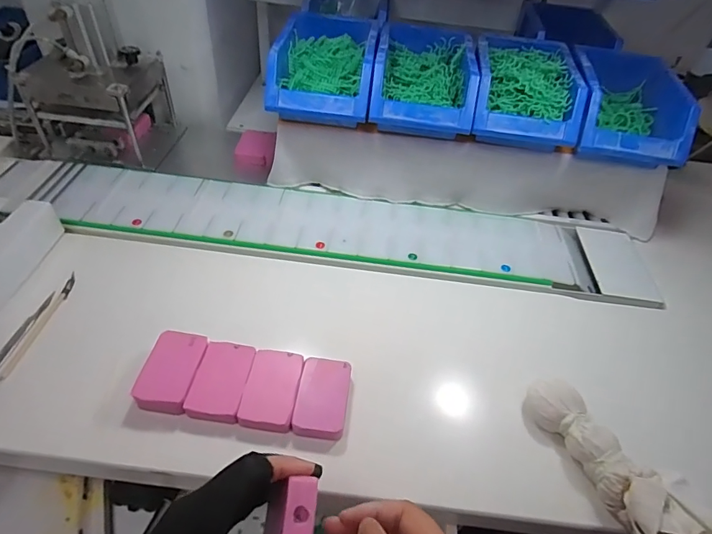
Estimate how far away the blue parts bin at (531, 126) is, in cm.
56.2
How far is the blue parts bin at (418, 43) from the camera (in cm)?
57.1
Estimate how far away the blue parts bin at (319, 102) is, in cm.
56.9
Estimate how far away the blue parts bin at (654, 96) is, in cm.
56.8
